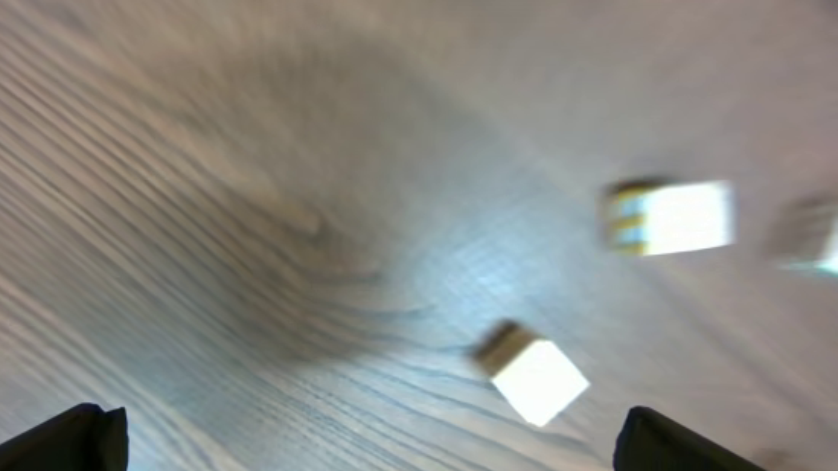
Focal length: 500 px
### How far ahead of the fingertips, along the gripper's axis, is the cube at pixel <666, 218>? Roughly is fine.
0.14 meters ahead.

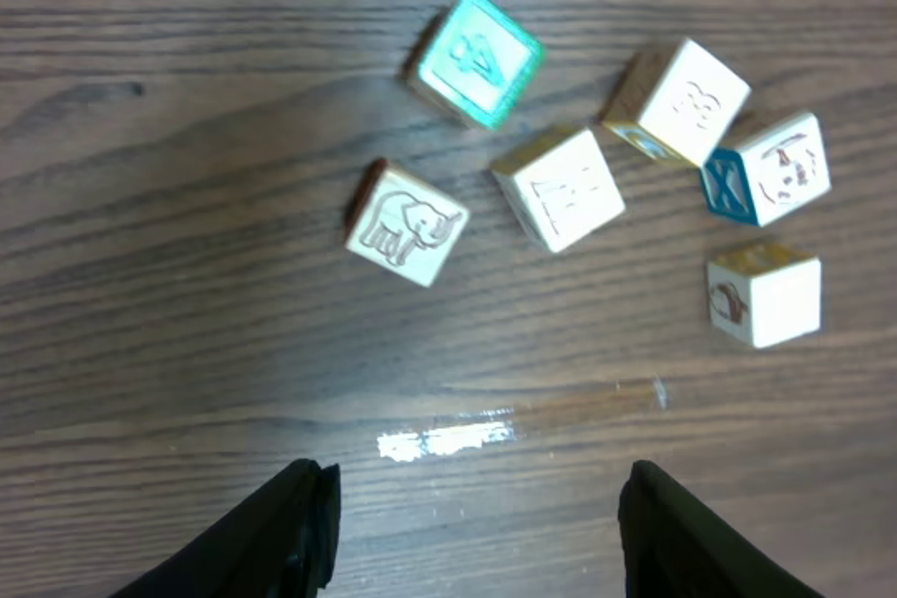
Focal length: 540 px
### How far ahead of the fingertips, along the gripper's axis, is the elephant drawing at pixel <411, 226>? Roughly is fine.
0.09 meters ahead.

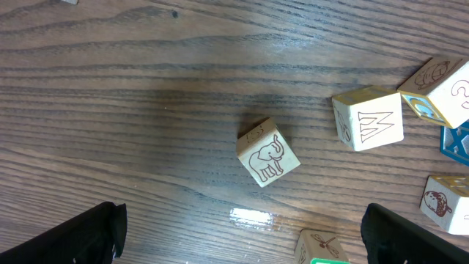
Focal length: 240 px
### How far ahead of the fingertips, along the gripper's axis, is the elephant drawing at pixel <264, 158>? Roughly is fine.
0.06 meters ahead.

